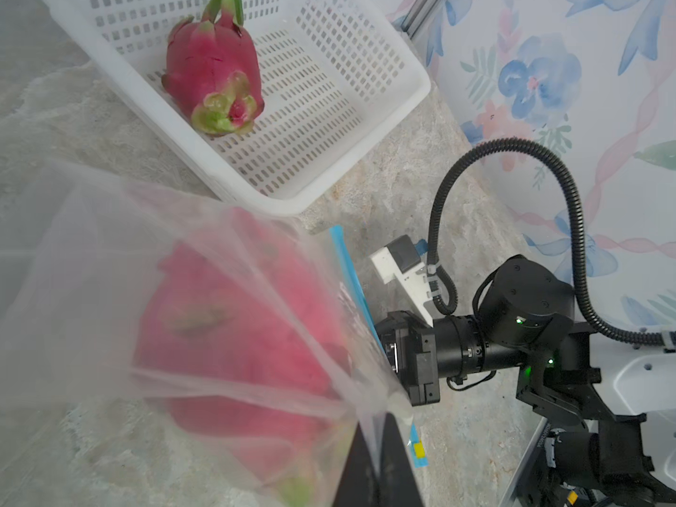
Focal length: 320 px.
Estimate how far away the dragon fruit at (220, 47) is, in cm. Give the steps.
Real size ≈ 8.0 cm
Endpoints: (166, 62), (251, 39)
Size in the image = √((251 - 166)² + (62 - 39)²) = 88 px
Depth = focal length × real size / size in the image = 320 × 8.0 / 88 = 29.1 cm
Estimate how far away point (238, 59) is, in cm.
30.2
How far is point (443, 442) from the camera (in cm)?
37.6
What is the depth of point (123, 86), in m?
0.22
